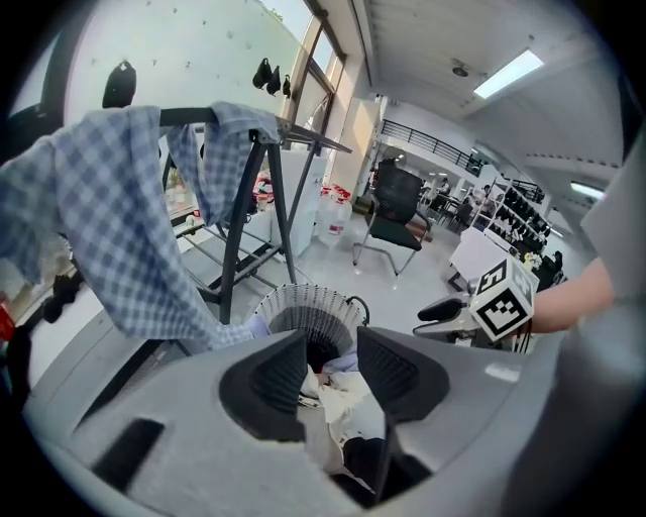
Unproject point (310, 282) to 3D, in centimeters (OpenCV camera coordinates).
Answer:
(-14.0, 20.9, 117.9)

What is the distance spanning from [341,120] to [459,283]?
9.145ft

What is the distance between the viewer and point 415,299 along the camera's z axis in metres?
1.288

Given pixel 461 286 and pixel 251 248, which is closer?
pixel 251 248

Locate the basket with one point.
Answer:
(292, 305)

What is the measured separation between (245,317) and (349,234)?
5.162ft

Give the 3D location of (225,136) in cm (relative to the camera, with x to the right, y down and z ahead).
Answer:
(-14.7, -17.1, 15.9)

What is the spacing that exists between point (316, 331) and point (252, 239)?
0.798 metres

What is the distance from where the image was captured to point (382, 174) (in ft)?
4.368

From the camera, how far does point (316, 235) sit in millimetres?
1739

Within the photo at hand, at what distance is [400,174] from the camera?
52.14 inches

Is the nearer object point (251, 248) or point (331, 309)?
point (331, 309)

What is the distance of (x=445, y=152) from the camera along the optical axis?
502.8 centimetres

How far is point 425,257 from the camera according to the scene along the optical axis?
205.3cm

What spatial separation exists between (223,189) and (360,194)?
10.821 feet

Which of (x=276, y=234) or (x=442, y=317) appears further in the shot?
(x=276, y=234)

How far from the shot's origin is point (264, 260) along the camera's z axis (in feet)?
1.508

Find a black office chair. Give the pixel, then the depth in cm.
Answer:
(396, 207), 141.1 cm

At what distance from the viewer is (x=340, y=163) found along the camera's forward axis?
2.068m
